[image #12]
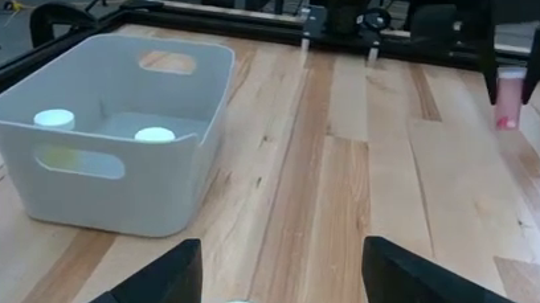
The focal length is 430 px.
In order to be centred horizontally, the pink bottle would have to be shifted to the left.
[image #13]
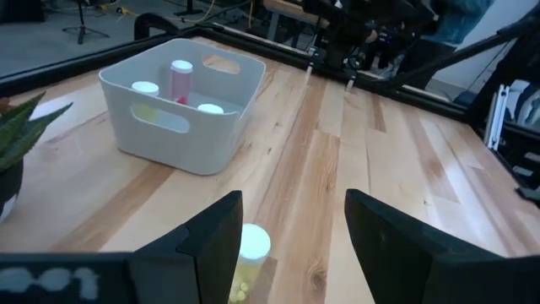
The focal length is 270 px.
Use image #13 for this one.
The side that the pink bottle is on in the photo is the left.
